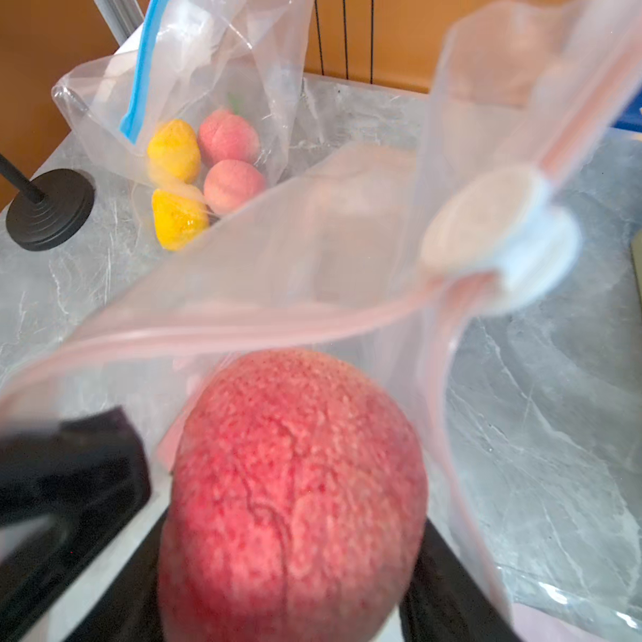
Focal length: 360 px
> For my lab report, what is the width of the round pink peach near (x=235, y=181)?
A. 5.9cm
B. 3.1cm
A
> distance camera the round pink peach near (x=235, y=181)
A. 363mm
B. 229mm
A
